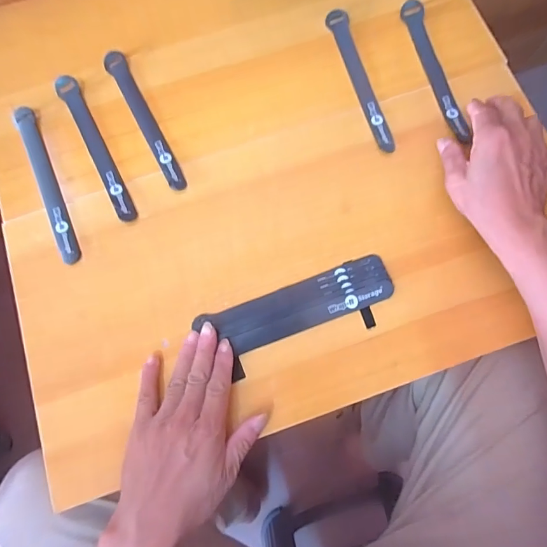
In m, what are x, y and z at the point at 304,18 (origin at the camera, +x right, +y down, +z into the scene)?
(0.038, -0.313, 0.492)

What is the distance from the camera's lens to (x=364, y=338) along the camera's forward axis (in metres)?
0.380

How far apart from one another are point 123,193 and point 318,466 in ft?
2.228

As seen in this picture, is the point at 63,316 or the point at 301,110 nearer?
the point at 63,316

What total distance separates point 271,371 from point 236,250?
13.1 centimetres

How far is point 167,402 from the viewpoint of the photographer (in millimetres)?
355

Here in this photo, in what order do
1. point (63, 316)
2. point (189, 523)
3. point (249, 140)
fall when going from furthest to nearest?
point (249, 140) > point (63, 316) > point (189, 523)

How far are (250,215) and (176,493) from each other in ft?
0.882

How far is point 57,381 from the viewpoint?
38.6 centimetres

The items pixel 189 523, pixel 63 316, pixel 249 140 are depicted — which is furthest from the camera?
pixel 249 140

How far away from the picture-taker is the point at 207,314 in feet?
1.301

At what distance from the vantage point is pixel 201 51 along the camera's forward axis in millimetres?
486

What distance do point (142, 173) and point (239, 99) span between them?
5.52 inches

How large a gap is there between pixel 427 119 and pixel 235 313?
11.92 inches

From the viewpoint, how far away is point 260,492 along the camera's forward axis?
0.771 m

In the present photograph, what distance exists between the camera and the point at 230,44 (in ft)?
1.604

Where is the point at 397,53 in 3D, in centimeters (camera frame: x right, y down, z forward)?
(14.7, -25.9, 46.8)

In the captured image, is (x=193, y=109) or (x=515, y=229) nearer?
(x=515, y=229)

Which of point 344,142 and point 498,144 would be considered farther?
point 344,142

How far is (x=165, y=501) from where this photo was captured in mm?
311

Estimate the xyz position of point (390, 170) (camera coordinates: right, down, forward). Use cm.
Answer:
(12.9, -11.3, 42.9)

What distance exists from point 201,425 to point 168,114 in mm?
345

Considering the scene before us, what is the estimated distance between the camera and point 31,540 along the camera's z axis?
37.1 cm
